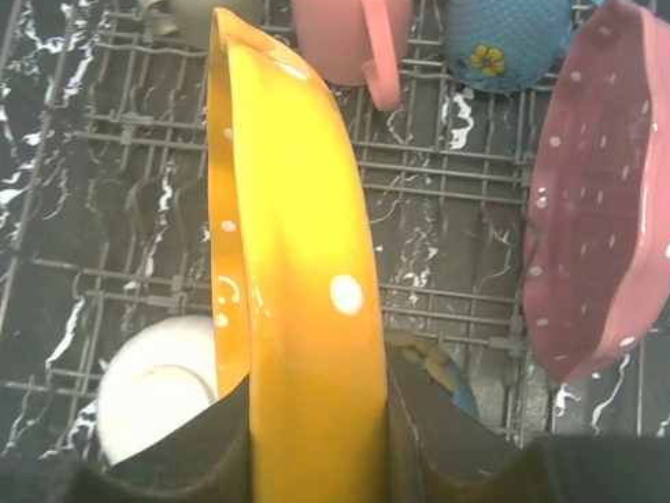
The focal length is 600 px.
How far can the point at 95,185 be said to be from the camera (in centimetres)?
44.0

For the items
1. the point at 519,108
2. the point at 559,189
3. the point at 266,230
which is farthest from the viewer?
the point at 519,108

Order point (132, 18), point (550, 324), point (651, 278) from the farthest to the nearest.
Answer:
point (132, 18), point (550, 324), point (651, 278)

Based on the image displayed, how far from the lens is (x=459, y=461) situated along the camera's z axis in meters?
0.074

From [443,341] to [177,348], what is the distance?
174 millimetres

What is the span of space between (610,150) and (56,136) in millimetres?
381

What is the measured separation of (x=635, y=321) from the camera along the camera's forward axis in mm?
235

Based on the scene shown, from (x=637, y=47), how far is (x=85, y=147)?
37.0 centimetres

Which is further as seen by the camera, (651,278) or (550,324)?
(550,324)

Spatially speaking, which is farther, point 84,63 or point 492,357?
point 84,63

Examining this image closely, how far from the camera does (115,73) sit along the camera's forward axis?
45.9 centimetres

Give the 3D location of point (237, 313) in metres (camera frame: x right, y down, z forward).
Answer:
(-0.036, 0.023, 0.220)

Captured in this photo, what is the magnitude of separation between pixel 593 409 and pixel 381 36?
0.274 m

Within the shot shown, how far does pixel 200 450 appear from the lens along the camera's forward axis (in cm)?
8.1

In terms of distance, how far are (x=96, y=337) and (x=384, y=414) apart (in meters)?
0.359

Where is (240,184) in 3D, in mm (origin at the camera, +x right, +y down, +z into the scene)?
(-15, -11, 96)

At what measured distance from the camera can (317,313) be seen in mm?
92

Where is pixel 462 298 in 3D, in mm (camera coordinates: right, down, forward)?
(88, 32, 407)

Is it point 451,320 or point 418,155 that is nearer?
point 451,320

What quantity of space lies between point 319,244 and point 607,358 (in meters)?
0.205

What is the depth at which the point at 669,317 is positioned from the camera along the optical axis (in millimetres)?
396

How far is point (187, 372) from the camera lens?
1.081ft

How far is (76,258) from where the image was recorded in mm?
430
